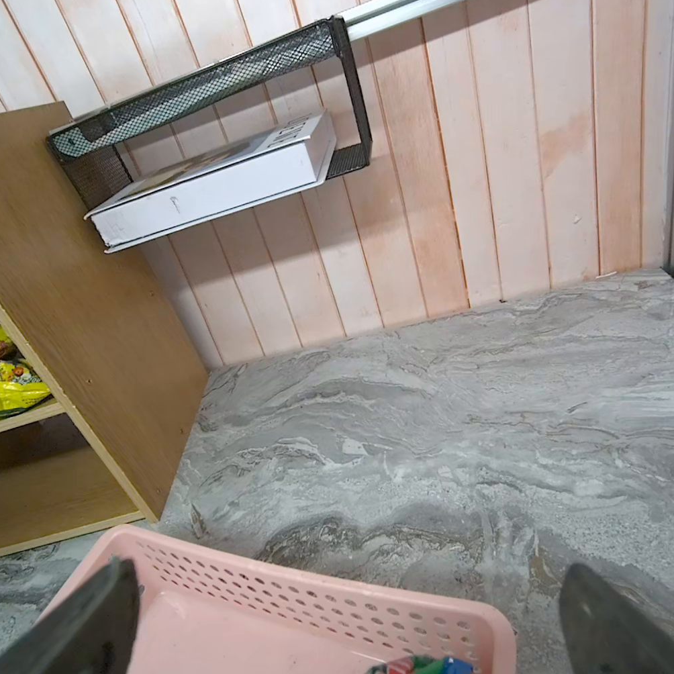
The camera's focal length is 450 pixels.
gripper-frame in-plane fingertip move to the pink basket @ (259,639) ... 7.2 centimeters to the left / 28.0 centimeters down
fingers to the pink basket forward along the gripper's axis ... 15.7 centimeters
